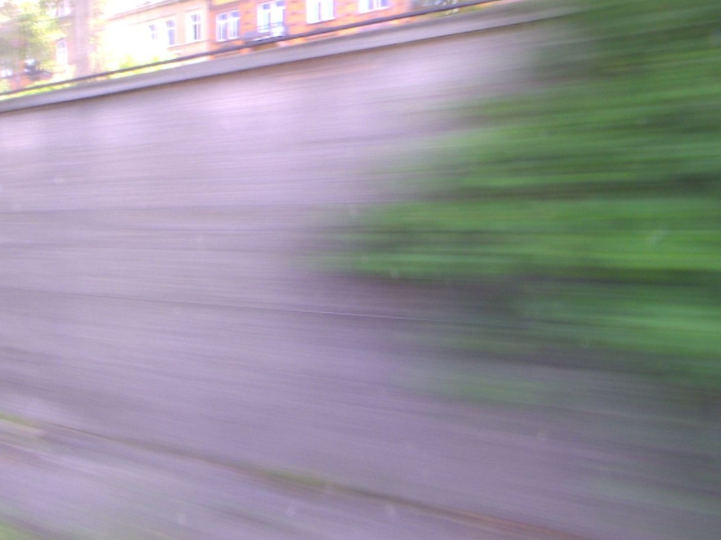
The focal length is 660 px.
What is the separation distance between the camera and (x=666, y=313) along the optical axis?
7.85ft

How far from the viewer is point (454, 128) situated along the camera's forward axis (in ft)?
9.64

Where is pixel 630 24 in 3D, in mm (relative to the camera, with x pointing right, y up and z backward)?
(923, 815, -2327)

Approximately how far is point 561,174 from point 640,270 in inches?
16.0

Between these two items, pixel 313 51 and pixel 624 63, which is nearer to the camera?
pixel 624 63

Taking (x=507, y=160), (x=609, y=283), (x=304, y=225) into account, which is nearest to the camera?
(x=609, y=283)

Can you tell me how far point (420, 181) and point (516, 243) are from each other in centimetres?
45

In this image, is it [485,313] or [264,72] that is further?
[264,72]

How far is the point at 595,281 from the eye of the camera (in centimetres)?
257

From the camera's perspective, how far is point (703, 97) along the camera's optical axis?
245cm

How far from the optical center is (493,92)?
2863 millimetres

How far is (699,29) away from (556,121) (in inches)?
21.2

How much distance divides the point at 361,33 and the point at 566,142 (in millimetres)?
1170

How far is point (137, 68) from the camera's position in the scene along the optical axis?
3.70 meters

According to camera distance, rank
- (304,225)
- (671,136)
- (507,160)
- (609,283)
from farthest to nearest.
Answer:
(304,225), (507,160), (609,283), (671,136)

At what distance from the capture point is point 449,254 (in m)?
2.59

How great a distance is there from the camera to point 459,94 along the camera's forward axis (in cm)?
292

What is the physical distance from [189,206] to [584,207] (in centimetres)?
213

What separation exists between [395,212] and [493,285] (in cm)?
52

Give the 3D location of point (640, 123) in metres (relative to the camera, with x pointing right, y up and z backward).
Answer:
(0.98, 0.50, -2.41)

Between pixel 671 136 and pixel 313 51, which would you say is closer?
pixel 671 136

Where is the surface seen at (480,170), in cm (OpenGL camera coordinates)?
(47, 39, -268)

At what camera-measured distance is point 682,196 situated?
2426mm
